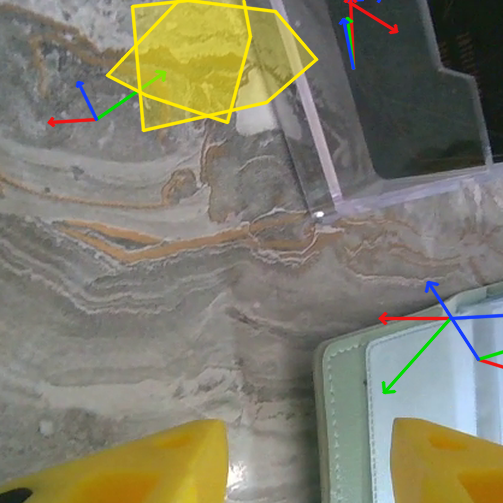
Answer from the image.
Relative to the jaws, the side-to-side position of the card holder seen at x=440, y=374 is 4.3 cm to the right.
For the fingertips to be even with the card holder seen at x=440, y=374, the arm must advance 5.5 cm.
